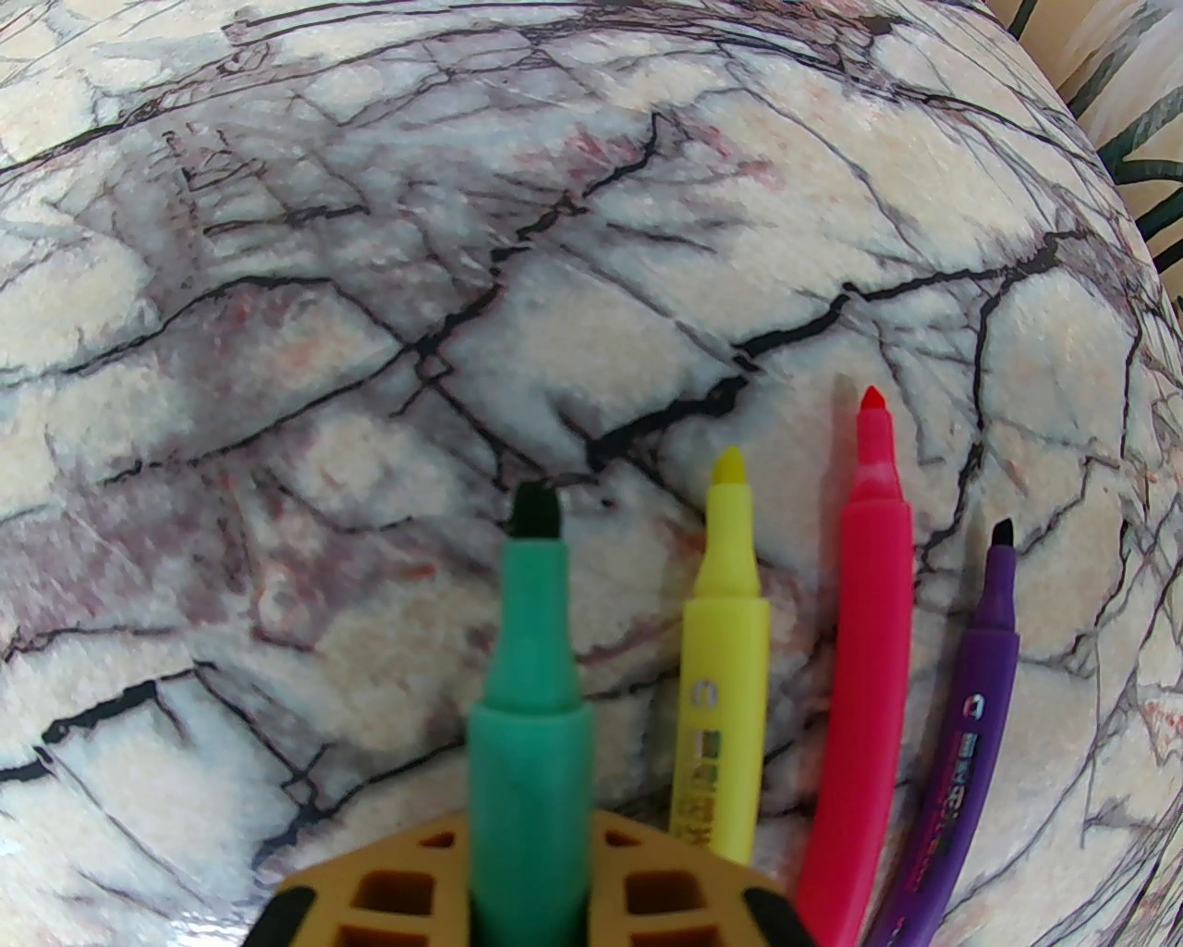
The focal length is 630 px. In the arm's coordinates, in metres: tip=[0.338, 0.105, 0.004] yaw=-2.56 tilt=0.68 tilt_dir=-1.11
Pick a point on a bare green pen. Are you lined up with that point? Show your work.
Bare green pen: pixel (530, 664)
Spot straight below the gripper: (546, 788)
Error right in the image ≈ -0.006 m
Error up in the image ≈ 0.024 m
Image right, in the arm's axes = (cos(yaw), sin(yaw)) = (cos(-2.56), sin(-2.56)) = (-0.836, -0.549)
Image up, in the arm's axes = (-sin(yaw), cos(yaw)) = (0.549, -0.836)
Move = error right × image right + error up × image up = -0.006 × (-0.836, -0.549) + 0.024 × (0.549, -0.836) = (0.018, -0.017) m
Goal = tip + move = (0.338, 0.105) + (0.018, -0.017) = (0.356, 0.088) m
Distance to move = √(0.018² + (-0.017)²) = 0.025 m
Lined up (within 0.02 m)? 0.025 ≥ 0.02, so no
